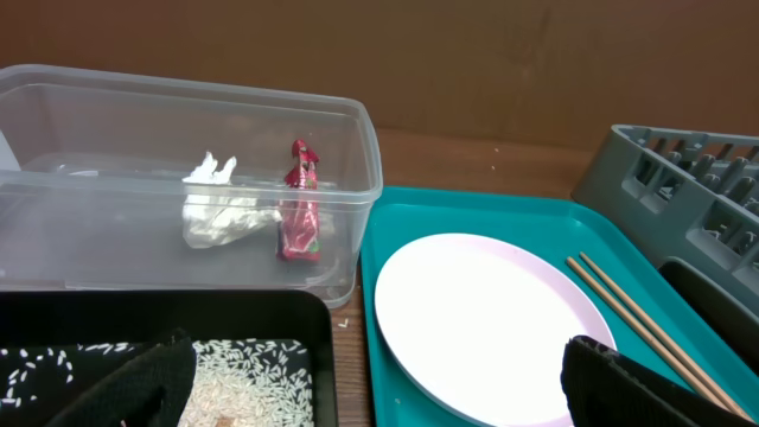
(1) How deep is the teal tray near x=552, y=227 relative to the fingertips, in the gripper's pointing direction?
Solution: 0.325 metres
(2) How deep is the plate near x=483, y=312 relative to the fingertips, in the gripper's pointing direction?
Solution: 0.178 metres
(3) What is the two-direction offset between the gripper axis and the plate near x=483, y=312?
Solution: Right: 0.084 metres / down: 0.139 metres
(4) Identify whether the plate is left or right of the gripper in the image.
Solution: Right
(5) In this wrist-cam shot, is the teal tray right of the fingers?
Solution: Yes
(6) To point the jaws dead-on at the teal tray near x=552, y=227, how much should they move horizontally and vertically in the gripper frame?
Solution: Right: 0.199 metres / down: 0.138 metres
